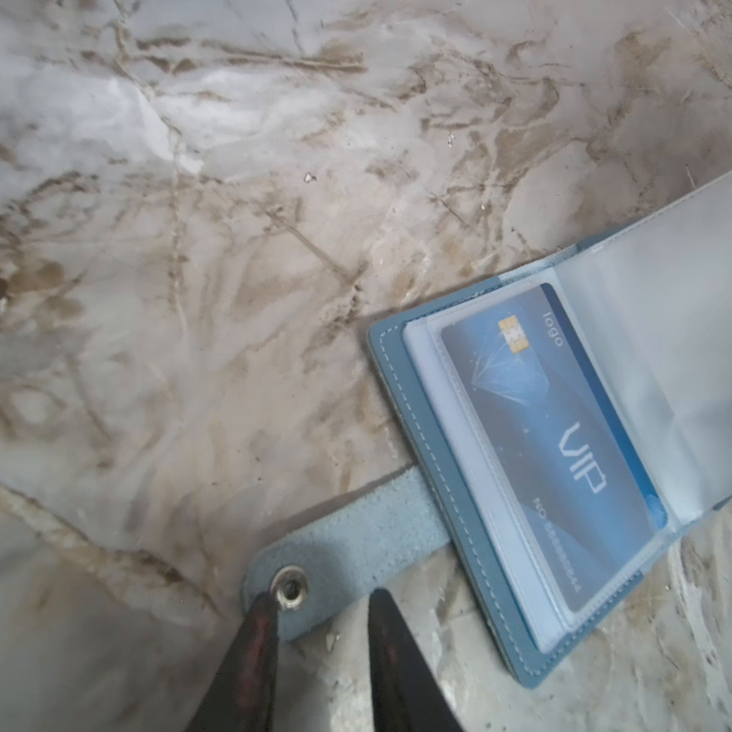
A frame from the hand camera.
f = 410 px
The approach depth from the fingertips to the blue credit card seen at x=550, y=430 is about 4.8 cm.
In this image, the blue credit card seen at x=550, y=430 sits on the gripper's right.
